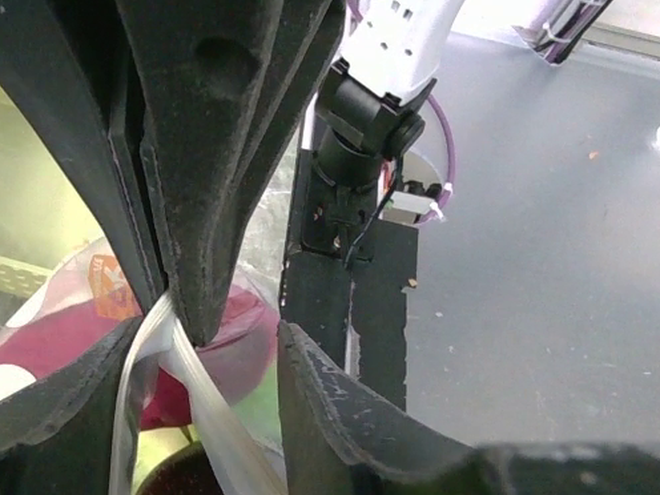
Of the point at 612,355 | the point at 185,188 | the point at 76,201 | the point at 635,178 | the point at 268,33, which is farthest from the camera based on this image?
the point at 635,178

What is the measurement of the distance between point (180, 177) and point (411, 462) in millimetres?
51

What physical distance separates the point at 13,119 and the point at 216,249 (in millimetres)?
517

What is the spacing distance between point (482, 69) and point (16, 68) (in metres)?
0.721

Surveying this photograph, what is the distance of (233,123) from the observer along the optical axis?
7.7 cm

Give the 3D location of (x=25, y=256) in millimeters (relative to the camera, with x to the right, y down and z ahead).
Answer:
(-261, 7, 459)

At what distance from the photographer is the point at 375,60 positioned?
43.8 centimetres

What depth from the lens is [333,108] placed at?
18.91 inches

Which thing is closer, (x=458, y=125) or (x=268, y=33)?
(x=268, y=33)

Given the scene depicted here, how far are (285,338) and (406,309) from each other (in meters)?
0.417

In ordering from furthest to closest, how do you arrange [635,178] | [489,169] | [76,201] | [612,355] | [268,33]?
[635,178]
[489,169]
[612,355]
[76,201]
[268,33]

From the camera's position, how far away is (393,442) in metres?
0.076

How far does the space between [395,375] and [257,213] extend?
0.194m

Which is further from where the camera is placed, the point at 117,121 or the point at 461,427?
the point at 461,427

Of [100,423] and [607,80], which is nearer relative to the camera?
[100,423]

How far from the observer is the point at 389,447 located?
0.239 feet

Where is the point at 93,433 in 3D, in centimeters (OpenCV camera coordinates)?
(-3.7, 2.9, 8.4)

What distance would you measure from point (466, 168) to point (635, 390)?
0.264 m

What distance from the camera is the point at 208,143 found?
0.261ft

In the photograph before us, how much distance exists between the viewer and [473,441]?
49.5 cm

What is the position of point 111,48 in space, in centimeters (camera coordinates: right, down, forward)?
(-3.0, -2.7, 7.5)

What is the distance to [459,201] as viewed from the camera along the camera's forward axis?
61.9 centimetres

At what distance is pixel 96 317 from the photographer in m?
0.159
